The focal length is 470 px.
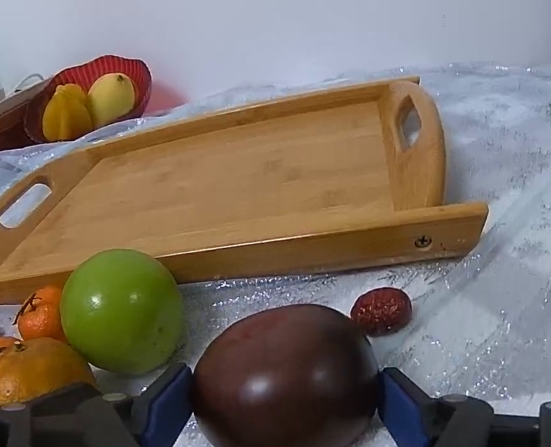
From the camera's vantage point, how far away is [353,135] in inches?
14.10

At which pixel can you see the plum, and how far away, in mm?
(288, 386), 115 mm

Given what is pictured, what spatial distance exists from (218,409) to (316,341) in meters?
0.033

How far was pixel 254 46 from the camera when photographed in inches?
29.62

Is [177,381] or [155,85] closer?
[177,381]

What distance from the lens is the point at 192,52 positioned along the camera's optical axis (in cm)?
77.6

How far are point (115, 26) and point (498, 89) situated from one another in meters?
0.658

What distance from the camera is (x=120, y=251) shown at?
8.20 inches

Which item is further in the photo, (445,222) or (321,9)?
(321,9)

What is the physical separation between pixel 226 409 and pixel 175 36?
0.768 metres

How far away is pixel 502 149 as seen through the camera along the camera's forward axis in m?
0.302

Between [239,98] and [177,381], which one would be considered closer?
[177,381]

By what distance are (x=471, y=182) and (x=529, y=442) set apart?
0.710ft

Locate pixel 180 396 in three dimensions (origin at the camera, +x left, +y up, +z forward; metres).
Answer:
(0.026, -0.047, 0.121)

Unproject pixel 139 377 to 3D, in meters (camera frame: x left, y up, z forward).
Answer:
(0.063, -0.070, 0.202)

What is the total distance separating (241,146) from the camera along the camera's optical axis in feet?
1.309

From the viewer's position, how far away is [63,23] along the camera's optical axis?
2.578 feet

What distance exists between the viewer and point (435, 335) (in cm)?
18.2
